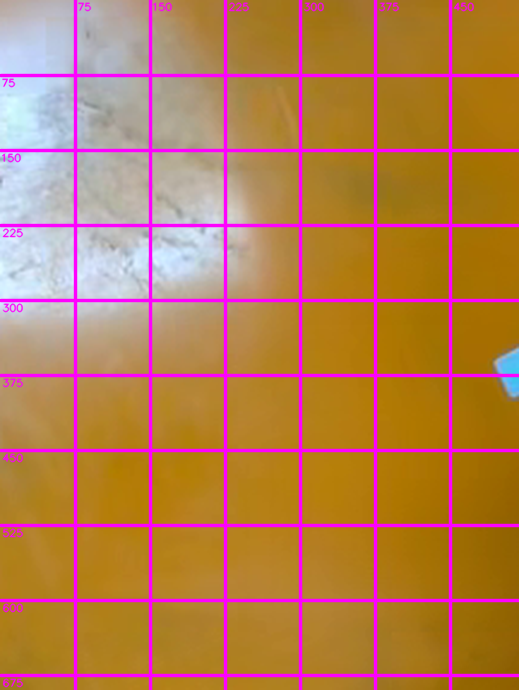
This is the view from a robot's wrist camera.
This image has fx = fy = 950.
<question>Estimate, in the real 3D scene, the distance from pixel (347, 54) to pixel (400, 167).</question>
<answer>2.4 cm</answer>
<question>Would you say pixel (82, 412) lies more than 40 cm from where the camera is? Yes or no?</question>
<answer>no</answer>
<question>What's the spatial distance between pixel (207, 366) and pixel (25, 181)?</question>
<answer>5.4 cm</answer>
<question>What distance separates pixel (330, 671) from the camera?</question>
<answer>21.7 cm</answer>
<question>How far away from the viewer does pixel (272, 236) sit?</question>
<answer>20.2 cm</answer>
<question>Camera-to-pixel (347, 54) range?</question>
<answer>19.5 cm</answer>
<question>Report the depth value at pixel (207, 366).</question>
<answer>20.9 cm</answer>
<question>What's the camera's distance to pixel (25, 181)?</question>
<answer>20.7 cm</answer>
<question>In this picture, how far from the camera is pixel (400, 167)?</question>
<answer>19.7 cm</answer>
